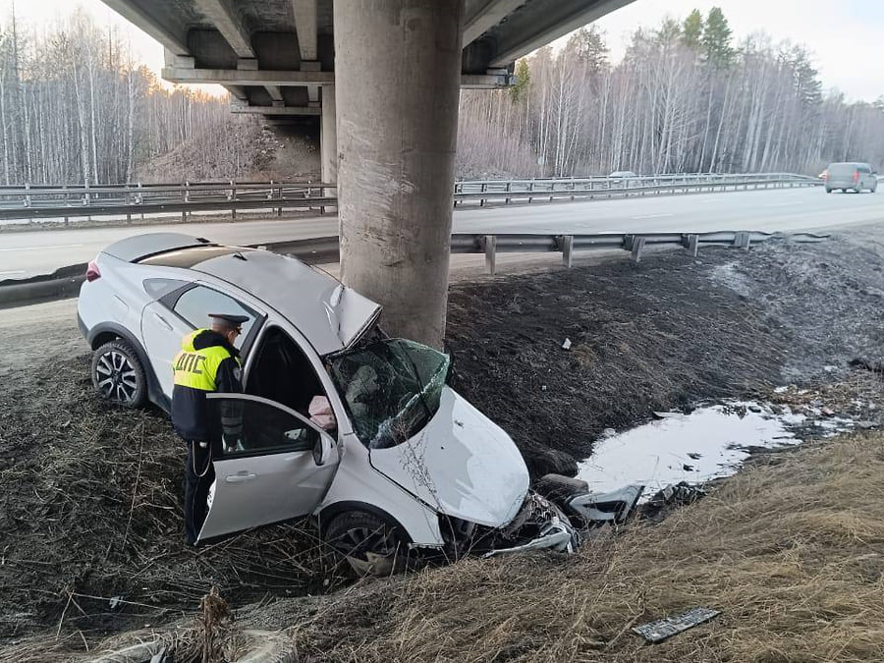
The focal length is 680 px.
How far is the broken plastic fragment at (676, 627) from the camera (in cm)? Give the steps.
Opposite edges: (641, 637), (718, 611)
True size ~ 35.7 cm
Size in the image = sqrt((718 - 641)**2 + (637 - 611)**2) = 81 px
Depth = focal length * true size / size in the image = 680 * 35.7 / 81 = 299.7 cm
